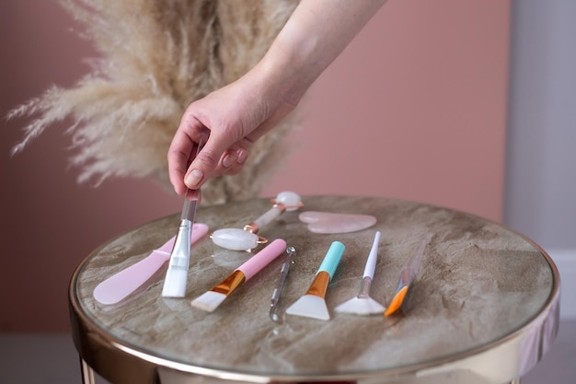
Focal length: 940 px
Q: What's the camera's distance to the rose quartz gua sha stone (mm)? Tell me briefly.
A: Depth: 1023 millimetres.
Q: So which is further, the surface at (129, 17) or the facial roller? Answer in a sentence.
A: The surface at (129, 17) is further away.
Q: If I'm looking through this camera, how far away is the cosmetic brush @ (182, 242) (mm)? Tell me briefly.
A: 896 millimetres or so.
